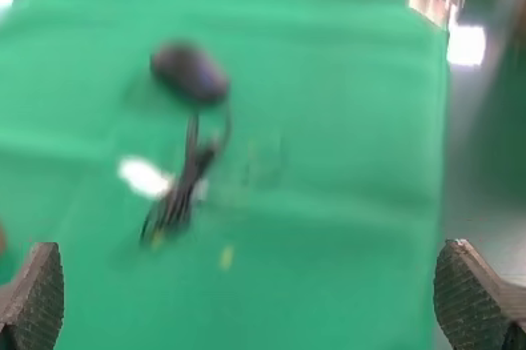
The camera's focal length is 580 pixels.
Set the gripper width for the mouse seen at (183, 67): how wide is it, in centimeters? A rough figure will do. 6 cm
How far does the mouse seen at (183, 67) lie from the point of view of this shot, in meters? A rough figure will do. 0.64 m
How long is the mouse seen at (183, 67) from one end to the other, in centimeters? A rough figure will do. 10 cm
